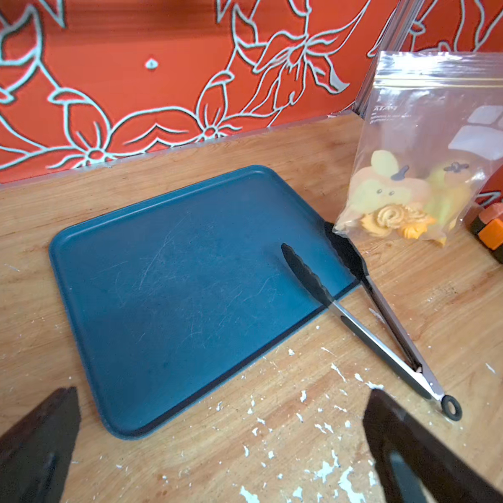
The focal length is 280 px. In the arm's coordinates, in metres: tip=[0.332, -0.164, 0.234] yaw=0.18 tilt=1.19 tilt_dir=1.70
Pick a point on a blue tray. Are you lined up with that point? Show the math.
Blue tray: pixel (182, 292)
Going straight down, the gripper lands at: (196, 468)
Gap right in the picture: about -0.027 m
Gap up in the picture: about 0.166 m
Picture right, in the arm's axes = (cos(yaw), sin(yaw)) = (cos(0.18), sin(0.18)) = (0.984, 0.179)
Picture up, in the arm's axes = (-sin(yaw), cos(yaw)) = (-0.179, 0.984)
Move = gap right * picture right + gap up * picture up = -0.027 * (0.984, 0.179) + 0.166 * (-0.179, 0.984) = (-0.056, 0.159) m
Goal = tip + move = (0.332, -0.164) + (-0.056, 0.159) = (0.276, -0.005) m
Distance to move = sqrt((-0.056)^2 + 0.159^2) = 0.169 m
Lined up (within 0.02 m)? 0.169 >= 0.02, so no
